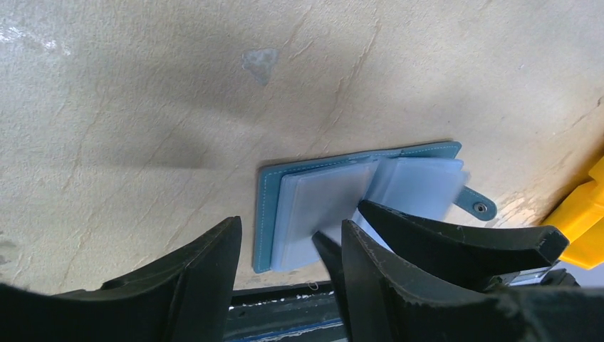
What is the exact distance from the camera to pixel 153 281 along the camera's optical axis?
0.236 feet

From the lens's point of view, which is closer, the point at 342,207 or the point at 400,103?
the point at 400,103

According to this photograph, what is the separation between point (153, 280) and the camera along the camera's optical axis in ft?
0.239

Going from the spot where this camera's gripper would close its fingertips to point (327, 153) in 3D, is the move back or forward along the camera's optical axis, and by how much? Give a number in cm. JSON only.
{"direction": "forward", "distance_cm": 4.3}

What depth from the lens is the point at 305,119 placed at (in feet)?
0.552

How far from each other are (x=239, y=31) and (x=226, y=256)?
0.091 m

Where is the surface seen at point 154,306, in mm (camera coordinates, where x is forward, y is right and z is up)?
(60, -30, -26)

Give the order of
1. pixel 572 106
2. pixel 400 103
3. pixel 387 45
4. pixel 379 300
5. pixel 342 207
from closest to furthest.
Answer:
pixel 379 300, pixel 387 45, pixel 400 103, pixel 342 207, pixel 572 106

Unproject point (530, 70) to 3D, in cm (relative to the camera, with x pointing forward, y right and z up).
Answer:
(22.0, 16.3, 7.5)

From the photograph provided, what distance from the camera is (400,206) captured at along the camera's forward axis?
0.784 ft

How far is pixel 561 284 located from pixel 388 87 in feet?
0.421

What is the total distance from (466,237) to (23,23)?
0.210 metres

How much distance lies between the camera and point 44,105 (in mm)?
115

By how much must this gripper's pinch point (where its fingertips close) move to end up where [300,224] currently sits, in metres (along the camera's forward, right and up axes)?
(0.062, 0.004, -0.010)

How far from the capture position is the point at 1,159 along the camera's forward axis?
0.398 ft

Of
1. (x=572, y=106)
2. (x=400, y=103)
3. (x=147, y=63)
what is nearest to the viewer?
(x=147, y=63)

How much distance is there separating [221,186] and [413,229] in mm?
119

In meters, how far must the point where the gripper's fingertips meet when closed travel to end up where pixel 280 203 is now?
0.047

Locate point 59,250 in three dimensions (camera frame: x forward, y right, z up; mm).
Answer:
(158, -130, -40)

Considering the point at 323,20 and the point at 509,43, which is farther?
the point at 509,43

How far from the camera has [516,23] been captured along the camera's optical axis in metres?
0.186

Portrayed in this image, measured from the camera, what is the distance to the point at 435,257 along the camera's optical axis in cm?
18.2

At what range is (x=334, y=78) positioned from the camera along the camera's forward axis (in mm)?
159

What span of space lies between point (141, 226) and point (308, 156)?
0.103 meters

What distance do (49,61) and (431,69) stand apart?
0.603 feet

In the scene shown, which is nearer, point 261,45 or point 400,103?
point 261,45

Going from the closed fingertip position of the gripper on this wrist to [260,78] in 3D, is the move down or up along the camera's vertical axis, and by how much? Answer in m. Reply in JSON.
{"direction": "up", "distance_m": 0.069}
